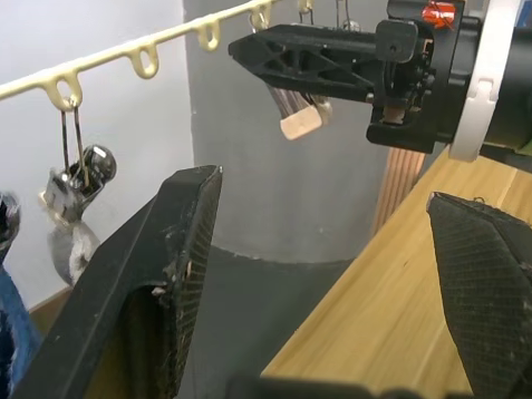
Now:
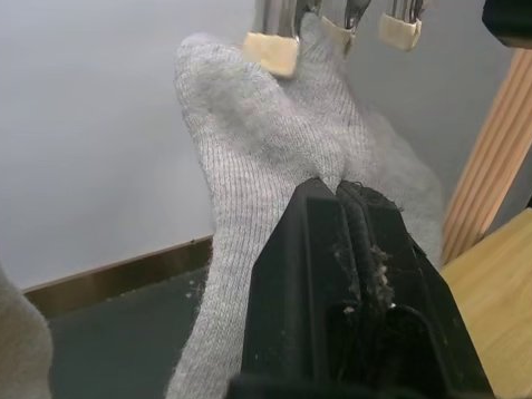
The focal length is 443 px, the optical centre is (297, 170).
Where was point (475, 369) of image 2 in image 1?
on the gripper
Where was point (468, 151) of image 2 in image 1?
hidden
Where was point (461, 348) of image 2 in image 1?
on the gripper
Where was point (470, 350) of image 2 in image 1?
on the gripper
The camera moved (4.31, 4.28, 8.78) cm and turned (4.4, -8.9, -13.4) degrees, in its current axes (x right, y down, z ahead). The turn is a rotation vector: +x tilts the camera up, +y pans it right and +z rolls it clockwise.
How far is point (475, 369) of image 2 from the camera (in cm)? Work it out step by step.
Same point in image 1: it moves with the camera, so can't triangulate
Estimated depth ≈ 6.1 cm
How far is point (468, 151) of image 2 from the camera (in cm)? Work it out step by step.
Same point in image 1: hidden, so can't triangulate
Estimated depth ≈ 45.8 cm
